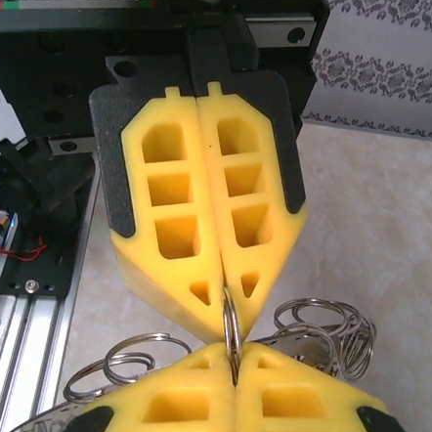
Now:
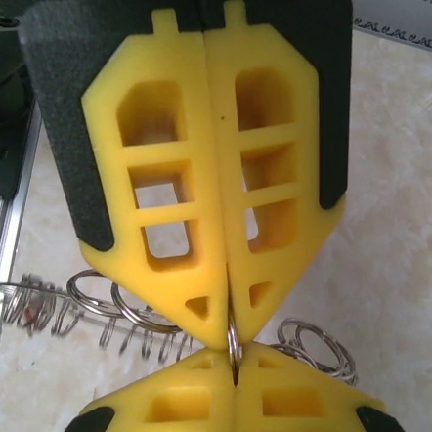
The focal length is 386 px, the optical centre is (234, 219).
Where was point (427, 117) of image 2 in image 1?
out of view
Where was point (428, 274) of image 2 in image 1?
out of view
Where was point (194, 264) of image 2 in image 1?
moved
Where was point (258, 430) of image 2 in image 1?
on the gripper
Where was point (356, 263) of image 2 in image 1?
[383, 339]
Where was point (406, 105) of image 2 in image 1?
[409, 188]
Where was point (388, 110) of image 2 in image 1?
[393, 194]
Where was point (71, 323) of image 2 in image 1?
hidden
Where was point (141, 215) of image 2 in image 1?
moved
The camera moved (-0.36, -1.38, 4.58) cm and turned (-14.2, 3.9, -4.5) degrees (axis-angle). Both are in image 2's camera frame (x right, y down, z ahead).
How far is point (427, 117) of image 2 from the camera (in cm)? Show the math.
Match in image 1: out of view, so can't triangulate
Depth by eye ~ 59.5 cm
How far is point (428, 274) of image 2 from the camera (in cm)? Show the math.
Match in image 1: out of view, so can't triangulate
Depth by eye ~ 49.6 cm
